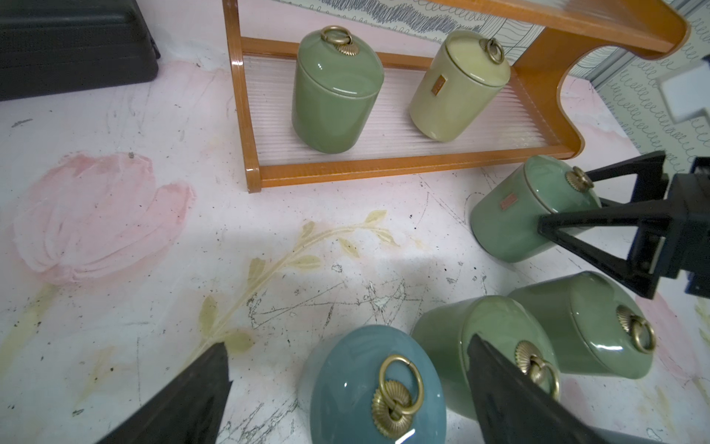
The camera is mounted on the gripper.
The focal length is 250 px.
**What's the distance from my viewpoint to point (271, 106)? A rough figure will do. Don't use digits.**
Two hundred seventy-eight millimetres

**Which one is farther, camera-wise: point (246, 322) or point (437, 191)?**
Point (437, 191)

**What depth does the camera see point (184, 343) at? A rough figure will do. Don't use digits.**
One hundred seventy-eight millimetres

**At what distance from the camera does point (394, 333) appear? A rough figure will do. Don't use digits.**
One hundred forty-five millimetres

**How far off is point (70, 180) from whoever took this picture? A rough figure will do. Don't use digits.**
One hundred ninety-nine millimetres

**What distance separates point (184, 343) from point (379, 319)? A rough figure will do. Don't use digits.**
One hundred fifty-one millimetres

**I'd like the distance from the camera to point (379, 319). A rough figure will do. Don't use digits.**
Two hundred twenty-four millimetres

